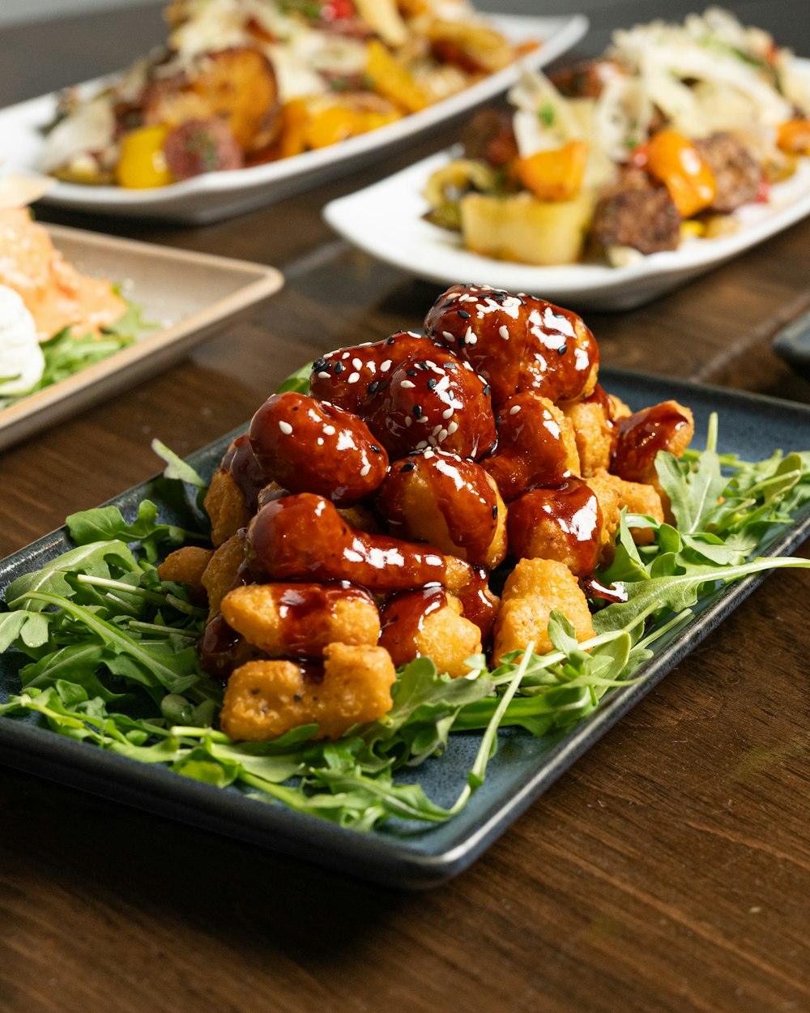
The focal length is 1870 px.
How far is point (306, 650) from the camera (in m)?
0.428
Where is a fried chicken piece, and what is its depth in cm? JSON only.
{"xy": [309, 694], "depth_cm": 42.4}
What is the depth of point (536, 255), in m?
0.759
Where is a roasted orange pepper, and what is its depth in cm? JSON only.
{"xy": [680, 171], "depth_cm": 77.7}
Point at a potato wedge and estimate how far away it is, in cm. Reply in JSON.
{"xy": [526, 227], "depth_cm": 75.9}
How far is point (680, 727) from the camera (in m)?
0.467
